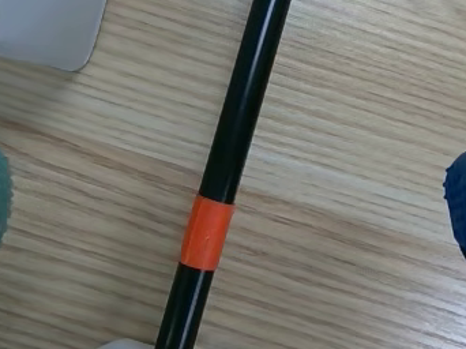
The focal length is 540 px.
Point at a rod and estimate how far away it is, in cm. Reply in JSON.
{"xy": [215, 201], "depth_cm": 16.3}
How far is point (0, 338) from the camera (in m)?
0.186
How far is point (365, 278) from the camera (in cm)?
19.5
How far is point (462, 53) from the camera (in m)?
0.190
